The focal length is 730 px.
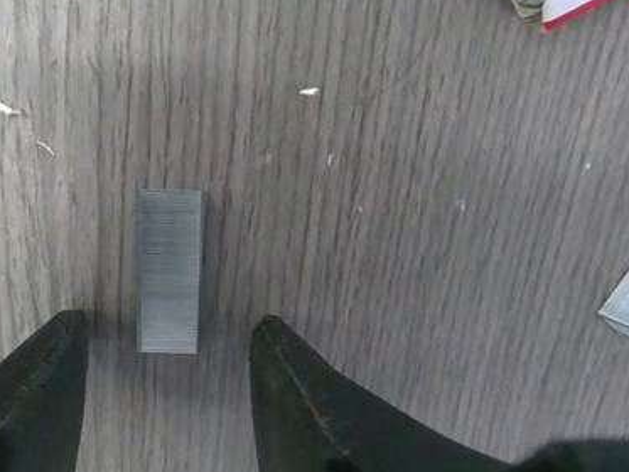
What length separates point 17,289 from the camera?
5.52 inches

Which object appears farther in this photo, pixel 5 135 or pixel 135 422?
pixel 135 422

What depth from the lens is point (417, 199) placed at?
14.4 cm

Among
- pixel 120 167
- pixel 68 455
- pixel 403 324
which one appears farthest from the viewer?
pixel 403 324

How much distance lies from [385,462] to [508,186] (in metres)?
0.082

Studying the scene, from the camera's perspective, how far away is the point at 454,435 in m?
0.167

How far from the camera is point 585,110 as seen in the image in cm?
14.2

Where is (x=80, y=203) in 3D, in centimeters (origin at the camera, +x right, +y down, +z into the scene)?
(-4.5, -0.6, 13.5)

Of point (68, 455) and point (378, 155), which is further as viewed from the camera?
point (378, 155)

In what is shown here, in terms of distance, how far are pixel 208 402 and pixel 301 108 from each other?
6.6 centimetres

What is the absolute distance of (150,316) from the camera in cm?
14.6

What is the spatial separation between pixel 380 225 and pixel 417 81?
0.028 metres

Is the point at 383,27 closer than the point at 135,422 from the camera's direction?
Yes

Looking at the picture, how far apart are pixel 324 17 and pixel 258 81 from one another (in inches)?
0.61

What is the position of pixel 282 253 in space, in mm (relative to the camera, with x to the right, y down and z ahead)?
(-7, 3, 145)

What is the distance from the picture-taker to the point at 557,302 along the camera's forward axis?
156 millimetres

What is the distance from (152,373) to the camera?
151 mm

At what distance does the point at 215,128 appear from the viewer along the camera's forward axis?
133 millimetres

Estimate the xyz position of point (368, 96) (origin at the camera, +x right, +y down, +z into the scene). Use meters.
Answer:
(0.009, -0.025, 0.135)

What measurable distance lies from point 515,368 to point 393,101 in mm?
64

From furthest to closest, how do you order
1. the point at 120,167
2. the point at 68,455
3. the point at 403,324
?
1. the point at 403,324
2. the point at 120,167
3. the point at 68,455

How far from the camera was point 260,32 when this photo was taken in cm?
12.8

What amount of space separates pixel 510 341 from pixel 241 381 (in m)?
0.056
